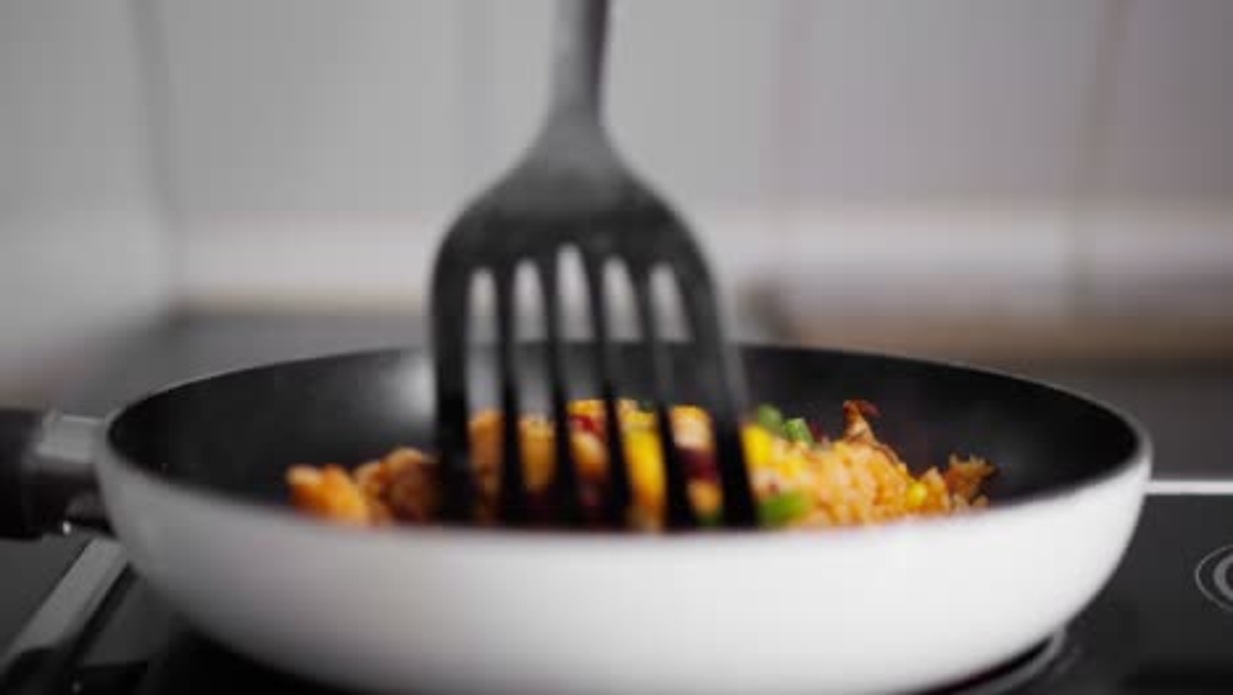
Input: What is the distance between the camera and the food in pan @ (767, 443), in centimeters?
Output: The depth is 58.4 centimeters.
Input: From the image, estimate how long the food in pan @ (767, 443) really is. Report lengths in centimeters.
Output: About 17.9 centimeters, I think.
